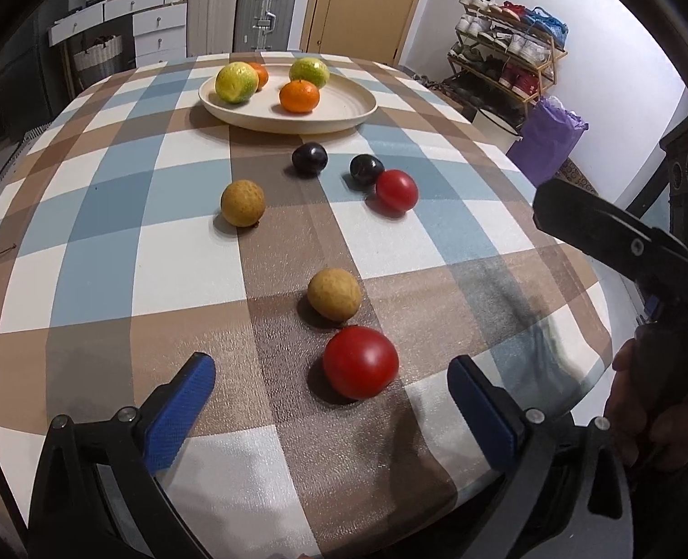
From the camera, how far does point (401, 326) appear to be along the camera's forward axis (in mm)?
151

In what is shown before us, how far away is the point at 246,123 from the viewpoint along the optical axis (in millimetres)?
198

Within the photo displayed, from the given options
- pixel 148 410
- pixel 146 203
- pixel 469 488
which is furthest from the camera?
pixel 146 203

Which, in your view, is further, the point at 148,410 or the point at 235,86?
the point at 235,86

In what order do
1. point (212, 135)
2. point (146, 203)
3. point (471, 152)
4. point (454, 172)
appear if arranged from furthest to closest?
point (471, 152) → point (454, 172) → point (212, 135) → point (146, 203)

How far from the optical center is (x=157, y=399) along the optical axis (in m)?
0.067

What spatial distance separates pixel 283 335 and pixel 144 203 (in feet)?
0.455

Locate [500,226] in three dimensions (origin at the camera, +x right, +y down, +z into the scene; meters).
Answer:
(0.149, -0.049, 0.233)

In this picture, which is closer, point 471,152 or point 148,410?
point 148,410

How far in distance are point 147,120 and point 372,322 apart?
30.9cm

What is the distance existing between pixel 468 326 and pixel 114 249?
0.228m

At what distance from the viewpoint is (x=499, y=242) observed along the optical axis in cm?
21.8

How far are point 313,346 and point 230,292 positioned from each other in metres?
0.051

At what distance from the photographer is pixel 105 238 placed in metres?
0.132

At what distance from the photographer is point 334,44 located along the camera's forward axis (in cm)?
172.4

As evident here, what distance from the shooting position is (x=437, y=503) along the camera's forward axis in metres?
0.099

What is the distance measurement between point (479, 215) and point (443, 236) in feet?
0.205

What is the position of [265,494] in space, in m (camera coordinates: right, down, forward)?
(-0.032, 0.092, 0.089)

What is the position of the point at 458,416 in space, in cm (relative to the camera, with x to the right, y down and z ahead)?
(6.2, 7.3, 12.8)

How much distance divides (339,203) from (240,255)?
0.261 feet

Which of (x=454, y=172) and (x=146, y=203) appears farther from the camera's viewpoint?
(x=454, y=172)

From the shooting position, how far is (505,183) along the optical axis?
0.952 feet

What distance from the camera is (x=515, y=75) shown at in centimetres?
95.1
